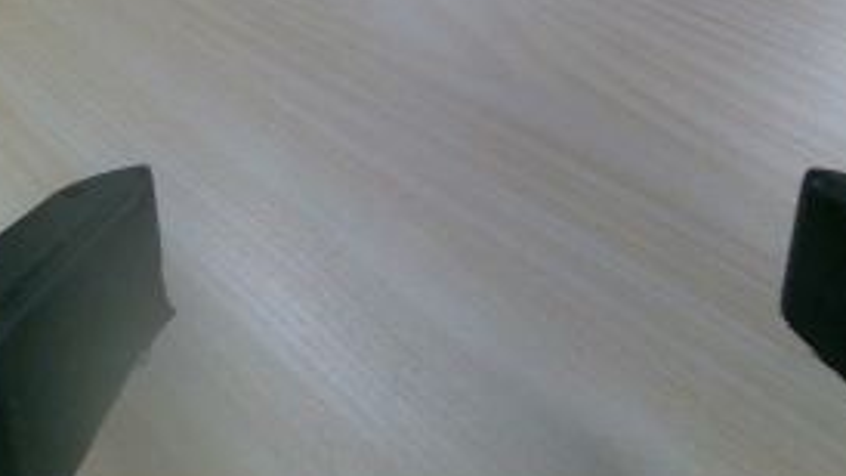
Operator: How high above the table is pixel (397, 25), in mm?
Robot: 0 mm.
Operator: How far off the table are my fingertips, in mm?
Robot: 52 mm.
